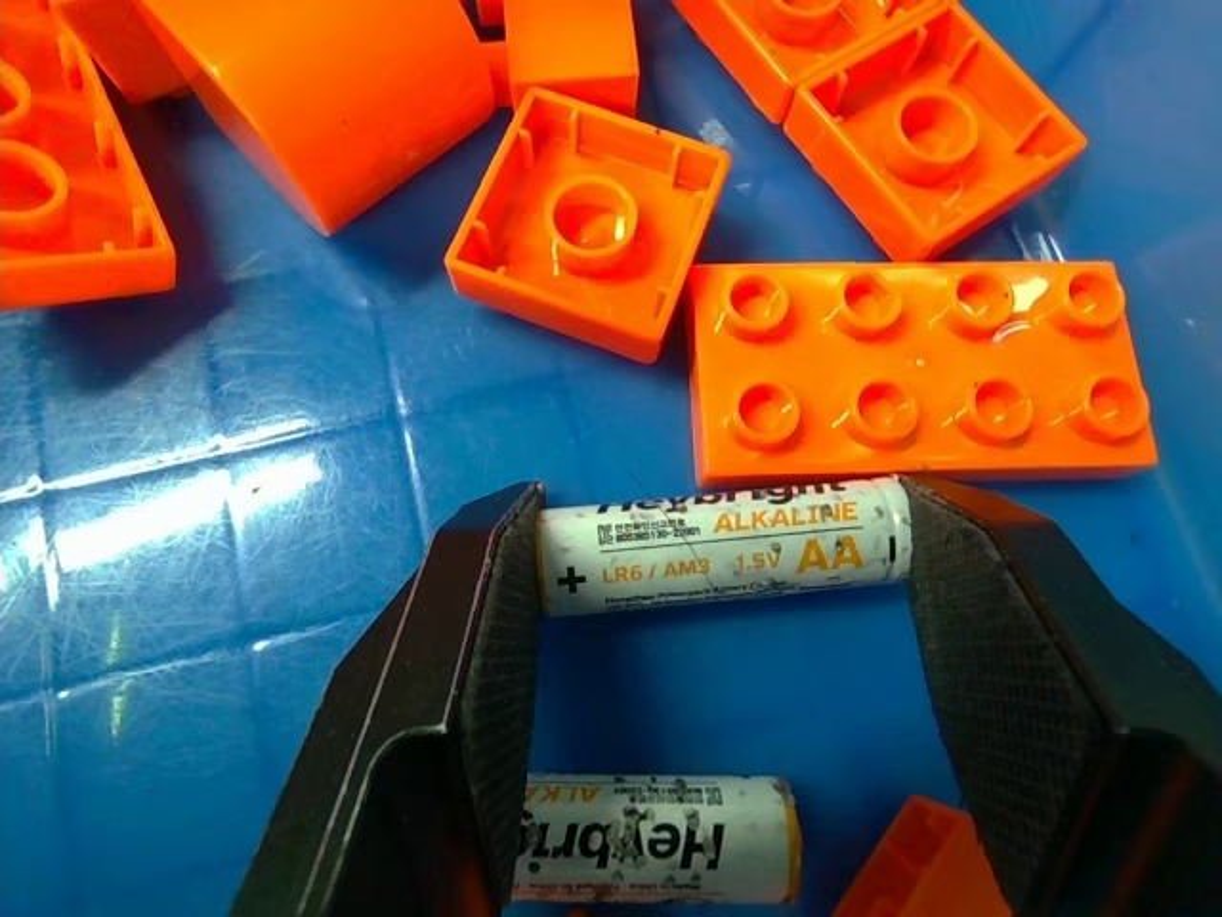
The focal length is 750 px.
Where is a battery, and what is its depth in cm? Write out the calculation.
Pixel: (722, 545)
Endpoints: (720, 494), (730, 599)
Apparent span = sqrt((730 - 720)**2 + (599 - 494)**2) = 105 px
True span ~ 1.4 cm
Depth = focal length * true span / apparent span = 750 * 1.4 / 105 = 10.0 cm
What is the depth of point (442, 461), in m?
0.11
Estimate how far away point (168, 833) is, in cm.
9.2
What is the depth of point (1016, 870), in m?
0.07
